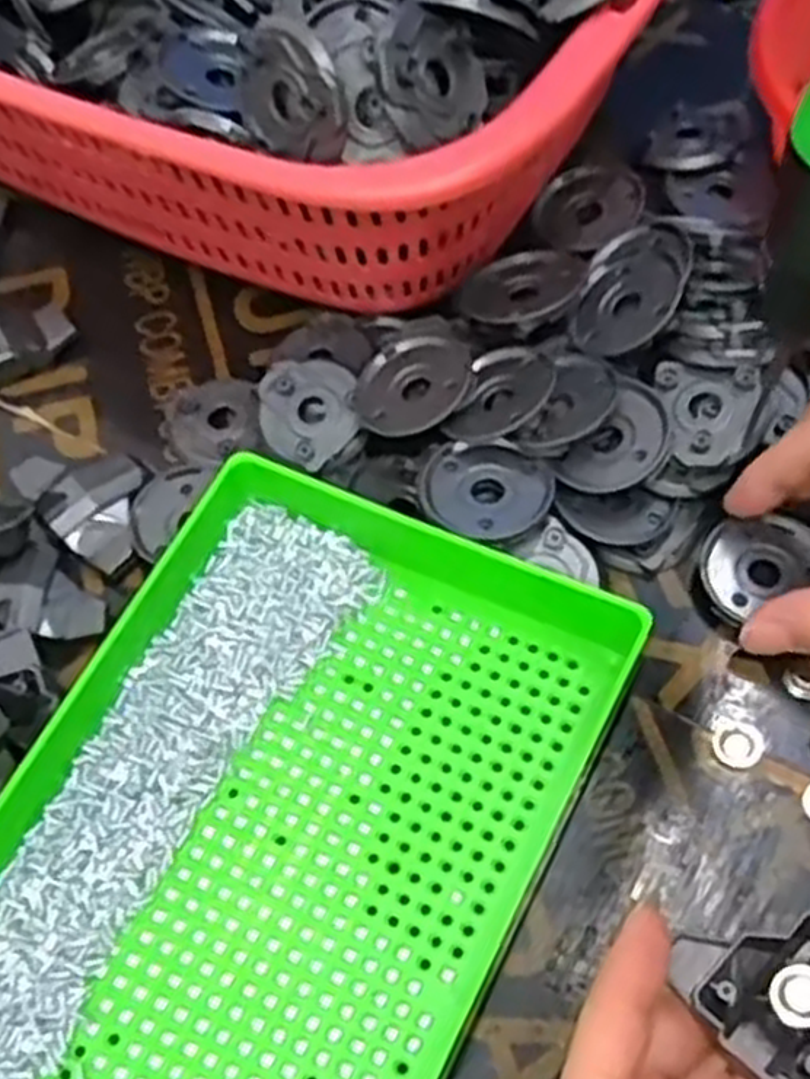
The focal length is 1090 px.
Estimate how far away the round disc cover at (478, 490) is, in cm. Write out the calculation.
Opposite edges: (417, 496), (554, 496)
Actual span ≈ 4.5 cm
Apparent span = 554 - 417 = 137 px
Depth = focal length * actual span / apparent span = 1090 * 4.5 / 137 = 35.8 cm
